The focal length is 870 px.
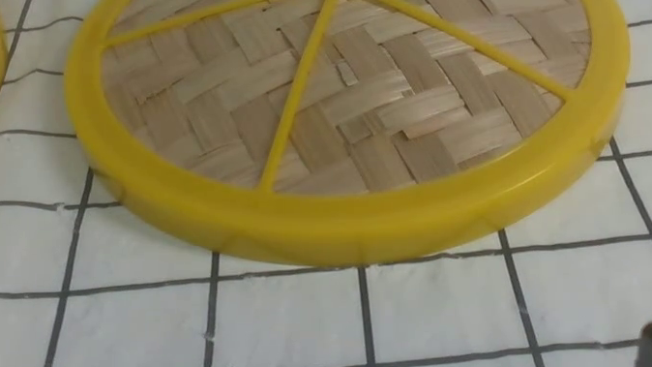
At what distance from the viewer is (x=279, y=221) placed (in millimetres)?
286

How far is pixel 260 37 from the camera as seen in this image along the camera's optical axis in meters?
0.342

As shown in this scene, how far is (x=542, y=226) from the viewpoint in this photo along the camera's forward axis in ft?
0.963

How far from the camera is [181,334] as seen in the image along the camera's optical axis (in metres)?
0.278

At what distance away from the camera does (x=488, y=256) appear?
0.941 ft

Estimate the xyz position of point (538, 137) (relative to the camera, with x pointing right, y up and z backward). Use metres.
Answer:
(0.072, 0.016, -0.298)

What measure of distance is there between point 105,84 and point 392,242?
0.134 meters

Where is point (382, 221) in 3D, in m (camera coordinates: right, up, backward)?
(0.018, -0.012, -0.282)

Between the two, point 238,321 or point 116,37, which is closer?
point 238,321

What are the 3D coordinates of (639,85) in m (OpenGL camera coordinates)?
(0.122, 0.038, -0.339)

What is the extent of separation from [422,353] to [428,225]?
0.042 metres

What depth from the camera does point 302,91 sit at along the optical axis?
0.318m

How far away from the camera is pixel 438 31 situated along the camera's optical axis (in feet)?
1.094

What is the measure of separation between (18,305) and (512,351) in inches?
6.33

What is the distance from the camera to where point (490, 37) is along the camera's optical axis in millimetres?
332

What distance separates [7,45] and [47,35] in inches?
0.75

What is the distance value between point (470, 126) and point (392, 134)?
0.027 meters

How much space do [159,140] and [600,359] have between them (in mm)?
165

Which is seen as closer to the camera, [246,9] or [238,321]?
[238,321]

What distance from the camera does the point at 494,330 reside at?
0.875 ft
